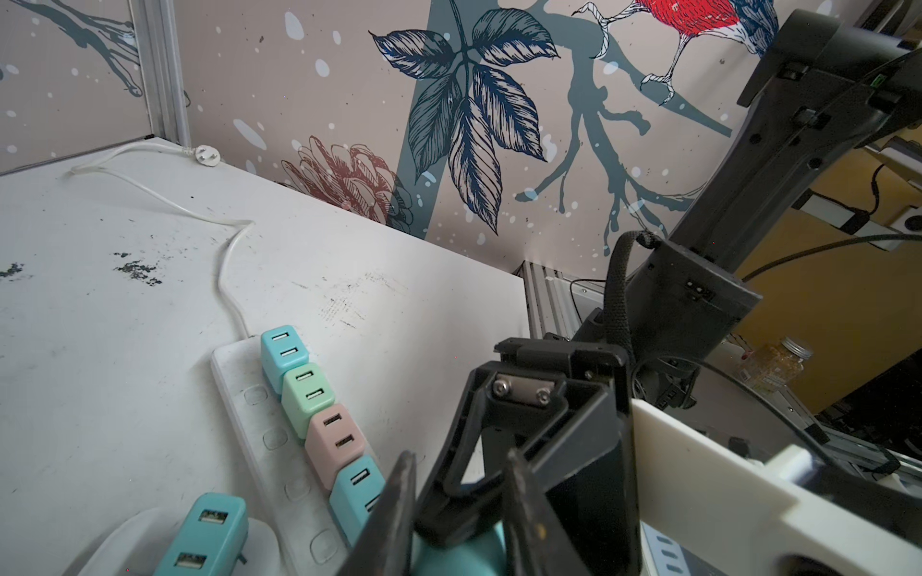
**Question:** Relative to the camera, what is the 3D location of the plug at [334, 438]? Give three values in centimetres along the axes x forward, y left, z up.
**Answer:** (22.4, 8.6, -10.2)

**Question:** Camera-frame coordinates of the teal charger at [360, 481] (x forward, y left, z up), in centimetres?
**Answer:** (21.3, 6.5, -12.3)

